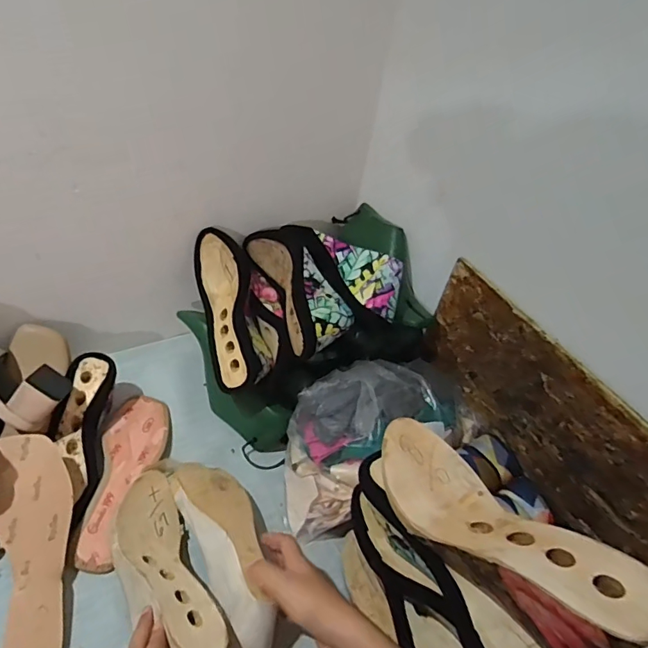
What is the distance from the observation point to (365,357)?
694 mm

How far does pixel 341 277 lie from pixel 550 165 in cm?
27.5

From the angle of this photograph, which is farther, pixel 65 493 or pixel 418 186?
pixel 418 186

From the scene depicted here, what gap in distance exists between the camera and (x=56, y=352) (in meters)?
0.64

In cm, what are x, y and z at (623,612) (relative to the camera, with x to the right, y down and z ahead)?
(16.6, 16.0, 28.5)

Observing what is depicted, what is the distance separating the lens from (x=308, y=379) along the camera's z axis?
2.299ft

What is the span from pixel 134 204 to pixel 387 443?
443mm

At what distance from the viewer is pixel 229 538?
1.704 feet

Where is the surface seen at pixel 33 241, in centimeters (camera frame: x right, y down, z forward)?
(-36.6, -10.5, 57.3)

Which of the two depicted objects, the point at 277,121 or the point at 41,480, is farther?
the point at 277,121

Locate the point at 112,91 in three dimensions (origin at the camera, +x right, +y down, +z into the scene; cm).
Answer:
(-25.2, -27.7, 53.8)

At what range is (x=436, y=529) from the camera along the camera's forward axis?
0.39 m

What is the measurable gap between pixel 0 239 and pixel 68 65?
8.75 inches

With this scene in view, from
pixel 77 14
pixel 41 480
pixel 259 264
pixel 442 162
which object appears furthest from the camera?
pixel 259 264

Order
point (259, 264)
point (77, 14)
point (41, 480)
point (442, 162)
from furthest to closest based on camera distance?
point (259, 264)
point (442, 162)
point (41, 480)
point (77, 14)

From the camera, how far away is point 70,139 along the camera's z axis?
534 millimetres

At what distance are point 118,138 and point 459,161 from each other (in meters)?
0.43

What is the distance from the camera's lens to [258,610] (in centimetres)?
46.5

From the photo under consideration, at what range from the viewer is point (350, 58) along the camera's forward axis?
62.9cm

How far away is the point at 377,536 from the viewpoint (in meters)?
0.48

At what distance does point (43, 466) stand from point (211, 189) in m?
0.42

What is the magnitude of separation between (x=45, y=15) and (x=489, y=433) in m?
0.70

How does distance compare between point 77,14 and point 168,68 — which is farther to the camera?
point 168,68
